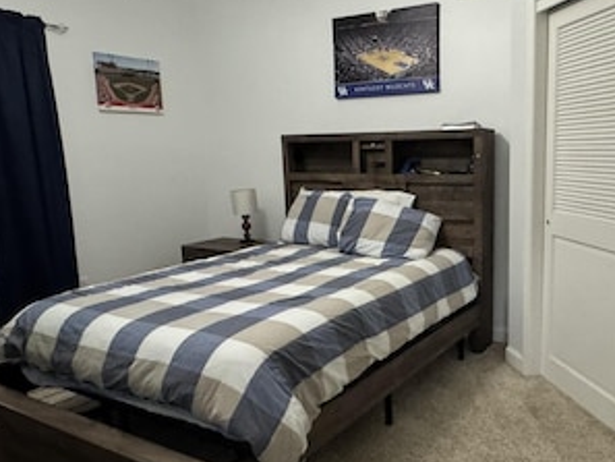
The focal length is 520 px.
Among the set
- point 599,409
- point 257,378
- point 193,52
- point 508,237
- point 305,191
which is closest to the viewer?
point 257,378

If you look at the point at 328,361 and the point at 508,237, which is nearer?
the point at 328,361

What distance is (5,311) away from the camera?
12.0 ft

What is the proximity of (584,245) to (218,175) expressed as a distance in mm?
3236

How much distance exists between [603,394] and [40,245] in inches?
135

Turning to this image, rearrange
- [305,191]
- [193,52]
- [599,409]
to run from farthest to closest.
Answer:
1. [193,52]
2. [305,191]
3. [599,409]

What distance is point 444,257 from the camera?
285 centimetres

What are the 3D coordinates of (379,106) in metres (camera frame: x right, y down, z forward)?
(0.55, -0.88, 3.66)

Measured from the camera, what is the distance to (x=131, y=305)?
2213 millimetres

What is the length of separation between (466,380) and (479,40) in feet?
6.82

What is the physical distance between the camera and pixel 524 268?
8.58ft

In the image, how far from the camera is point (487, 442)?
83.3 inches

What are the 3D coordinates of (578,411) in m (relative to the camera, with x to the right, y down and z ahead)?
(1.29, 0.86, 2.25)

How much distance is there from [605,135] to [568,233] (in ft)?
1.70

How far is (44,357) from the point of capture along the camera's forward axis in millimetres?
2144

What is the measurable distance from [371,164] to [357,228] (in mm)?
581

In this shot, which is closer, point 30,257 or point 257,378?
point 257,378

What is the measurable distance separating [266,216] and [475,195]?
1.99 metres

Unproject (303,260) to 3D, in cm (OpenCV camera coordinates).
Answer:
(2, 17, 305)

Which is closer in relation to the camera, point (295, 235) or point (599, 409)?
point (599, 409)

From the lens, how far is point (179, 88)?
4509 millimetres

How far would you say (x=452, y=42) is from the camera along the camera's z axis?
3.26 meters

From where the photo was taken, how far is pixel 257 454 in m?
1.59
